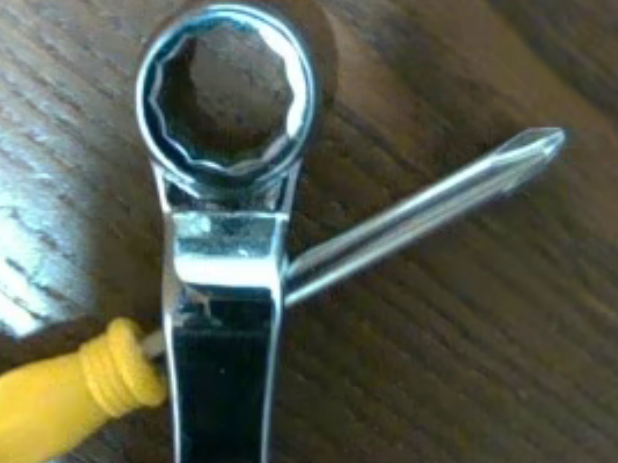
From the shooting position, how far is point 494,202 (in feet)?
0.30

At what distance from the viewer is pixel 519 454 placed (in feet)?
0.33

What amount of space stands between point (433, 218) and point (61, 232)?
44 millimetres

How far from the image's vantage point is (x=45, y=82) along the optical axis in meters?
0.09

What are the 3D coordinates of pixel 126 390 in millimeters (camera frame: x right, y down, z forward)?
(-21, 19, 85)

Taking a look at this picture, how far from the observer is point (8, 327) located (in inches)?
3.54

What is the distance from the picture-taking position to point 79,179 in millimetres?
88

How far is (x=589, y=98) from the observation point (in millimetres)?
92

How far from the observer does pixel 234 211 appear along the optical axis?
0.271 ft

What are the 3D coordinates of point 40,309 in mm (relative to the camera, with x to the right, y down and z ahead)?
(-34, 10, 90)

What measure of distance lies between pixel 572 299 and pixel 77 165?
6.2cm

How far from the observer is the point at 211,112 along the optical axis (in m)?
0.09

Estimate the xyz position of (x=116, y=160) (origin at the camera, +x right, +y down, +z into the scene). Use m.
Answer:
(-0.023, -0.008, 0.088)

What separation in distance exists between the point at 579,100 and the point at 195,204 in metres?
0.05

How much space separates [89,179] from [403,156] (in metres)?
0.04

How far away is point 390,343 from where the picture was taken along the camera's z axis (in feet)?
0.31
